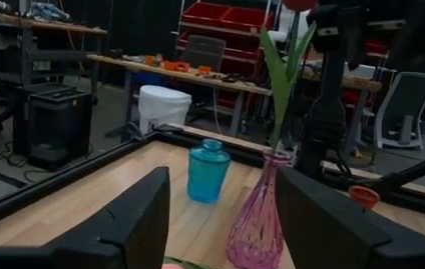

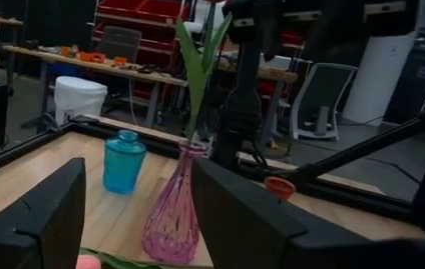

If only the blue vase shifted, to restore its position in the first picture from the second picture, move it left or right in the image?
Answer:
Right.
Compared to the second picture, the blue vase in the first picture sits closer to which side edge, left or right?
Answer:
Right.
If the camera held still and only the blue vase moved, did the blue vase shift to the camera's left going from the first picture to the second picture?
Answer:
Yes.
